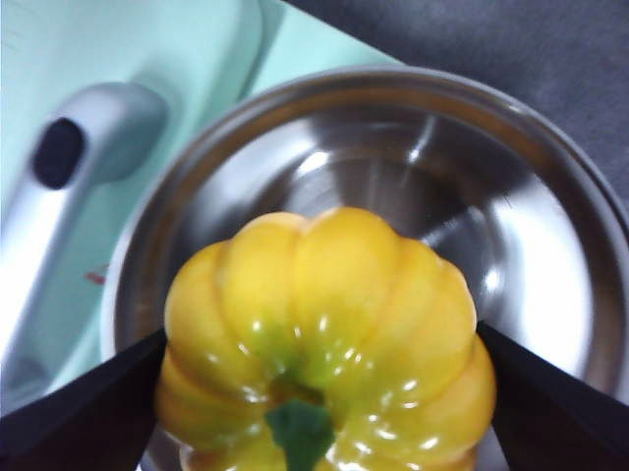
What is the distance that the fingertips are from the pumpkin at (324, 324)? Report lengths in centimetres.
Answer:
3.8 centimetres
